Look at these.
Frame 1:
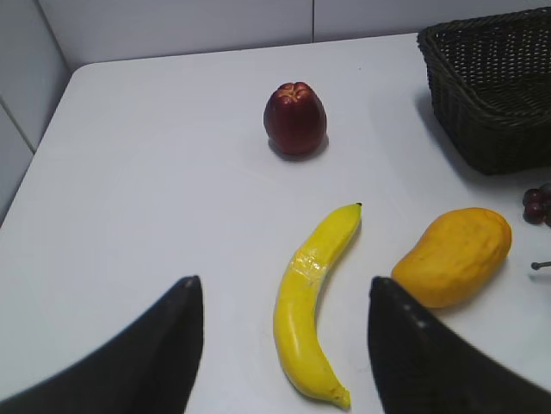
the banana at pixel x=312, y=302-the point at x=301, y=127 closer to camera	the banana at pixel x=312, y=302
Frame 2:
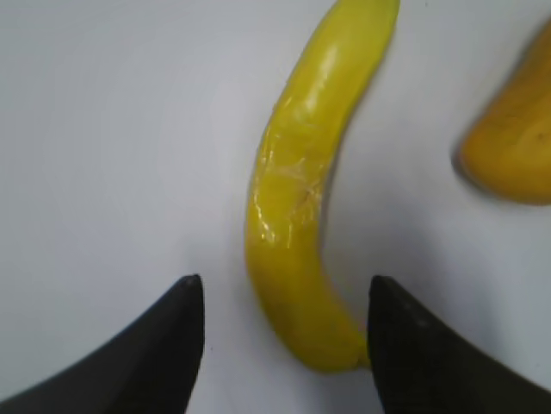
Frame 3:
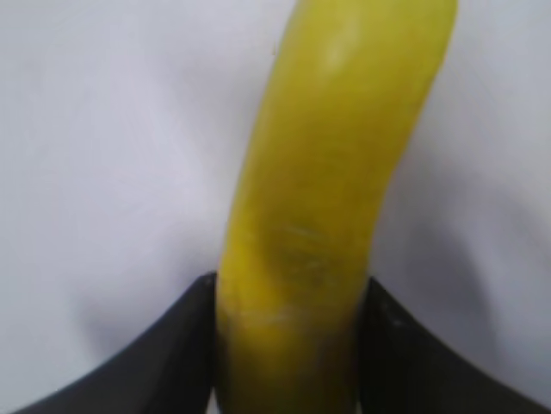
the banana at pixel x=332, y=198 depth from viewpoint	10.2 centimetres
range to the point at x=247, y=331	9.7 centimetres
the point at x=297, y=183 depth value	10.1 centimetres
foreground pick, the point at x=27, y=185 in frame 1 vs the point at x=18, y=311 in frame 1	the point at x=18, y=311 in frame 1
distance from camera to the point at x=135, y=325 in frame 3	11.6 centimetres
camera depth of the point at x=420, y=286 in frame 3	11.4 centimetres
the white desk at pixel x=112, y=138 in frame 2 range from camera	20.3 centimetres
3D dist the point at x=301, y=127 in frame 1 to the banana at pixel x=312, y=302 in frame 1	20.3 centimetres
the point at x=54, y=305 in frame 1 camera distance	38.0 centimetres
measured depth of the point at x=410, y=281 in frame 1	34.2 centimetres
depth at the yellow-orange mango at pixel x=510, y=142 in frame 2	17.7 centimetres
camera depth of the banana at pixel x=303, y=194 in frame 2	17.7 centimetres
